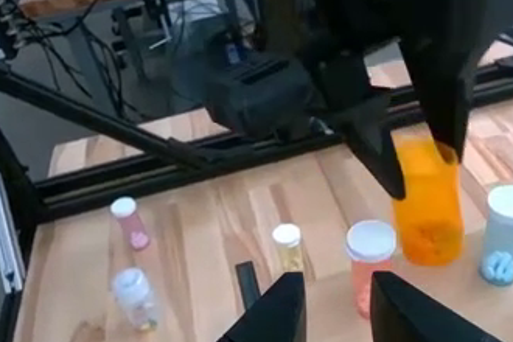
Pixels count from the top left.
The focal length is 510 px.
To centre the blue bottle at pixel (512,201) in the shot, which way should the camera pan, right or left? -> right
After a 90-degree counterclockwise rotation of the image, is the orange bottle at pixel (425,213) positioned above or below the blue bottle at pixel (512,201)? -> below
To push the orange bottle at pixel (425,213) off the farther of the photo's left and right edges, which side of it do I poke, right or left? -> right
